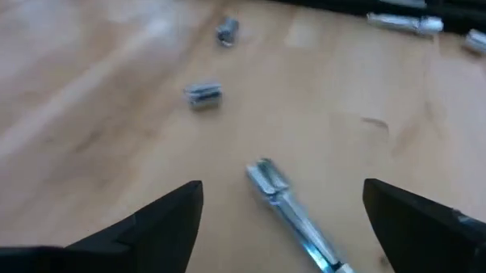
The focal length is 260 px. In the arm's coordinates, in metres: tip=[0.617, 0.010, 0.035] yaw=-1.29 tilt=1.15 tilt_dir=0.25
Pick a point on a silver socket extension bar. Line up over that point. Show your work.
Silver socket extension bar: at (270, 181)
Where the gripper would land: (279, 206)
Error right in the picture ≈ -0.005 m
Error up in the picture ≈ 0.012 m
Picture right, in the arm's axes = (cos(yaw), sin(yaw)) = (cos(-1.29), sin(-1.29)) = (0.277, -0.961)
Picture up, in the arm's axes = (-sin(yaw), cos(yaw)) = (0.961, 0.277)
Move = error right × picture right + error up × picture up = -0.005 × (0.277, -0.961) + 0.012 × (0.961, 0.277) = (0.010, 0.008) m
Target = tip + move = (0.617, 0.010) + (0.010, 0.008) = (0.627, 0.018) m
Distance to move = √(0.010² + 0.008²) = 0.013 m
Lined up before the move (within 0.02 m)? 0.013 < 0.02, so yes
